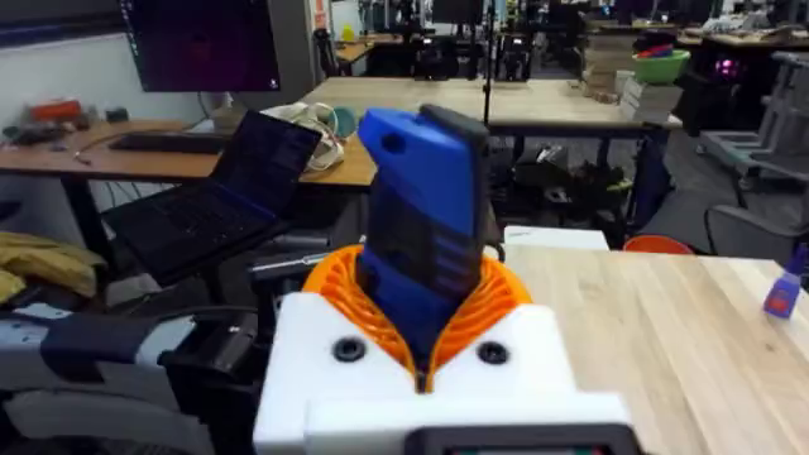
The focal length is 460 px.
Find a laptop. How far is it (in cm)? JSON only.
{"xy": [190, 226], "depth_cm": 93.1}
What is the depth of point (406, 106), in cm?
229.7
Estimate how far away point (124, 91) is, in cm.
242.8
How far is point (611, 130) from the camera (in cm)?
209.0
